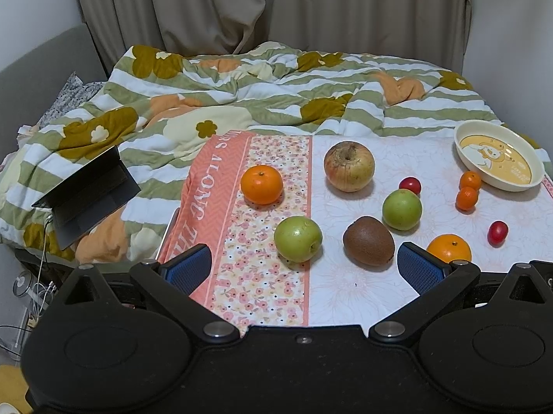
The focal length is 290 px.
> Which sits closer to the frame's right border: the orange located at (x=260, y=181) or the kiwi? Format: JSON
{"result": "the kiwi"}
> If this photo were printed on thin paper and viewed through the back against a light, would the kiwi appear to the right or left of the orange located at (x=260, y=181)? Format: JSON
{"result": "left"}
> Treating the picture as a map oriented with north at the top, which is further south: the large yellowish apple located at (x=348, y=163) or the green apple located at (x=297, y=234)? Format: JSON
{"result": "the green apple"}
